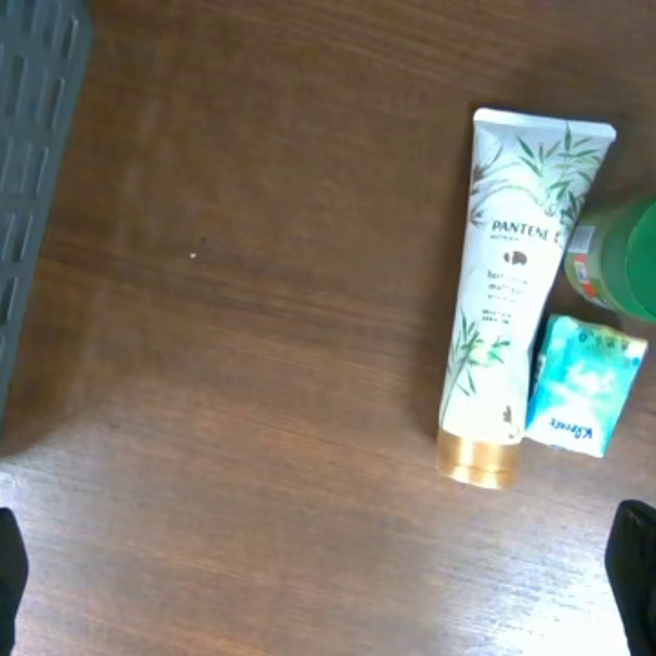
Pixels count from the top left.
A gripper closing on the pale green pouch needs an opening of about 2.0 inches.
The real-world length of the pale green pouch comes to approximately 2.9 inches.
